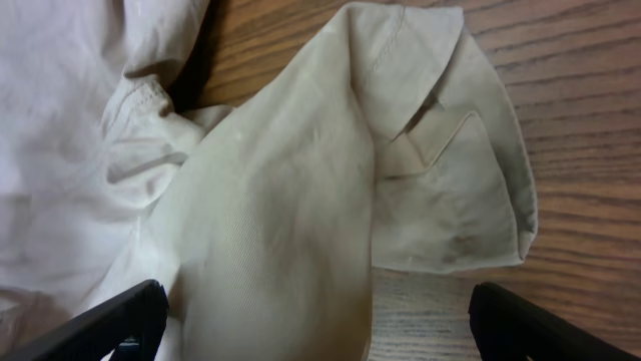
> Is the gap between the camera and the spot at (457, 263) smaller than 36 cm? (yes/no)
yes
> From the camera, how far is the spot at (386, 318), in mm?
188 mm
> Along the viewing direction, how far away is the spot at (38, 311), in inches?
11 in
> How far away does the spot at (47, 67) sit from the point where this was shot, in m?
0.27 m
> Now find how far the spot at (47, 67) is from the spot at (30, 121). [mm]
49 mm
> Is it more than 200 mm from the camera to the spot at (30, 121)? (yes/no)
yes
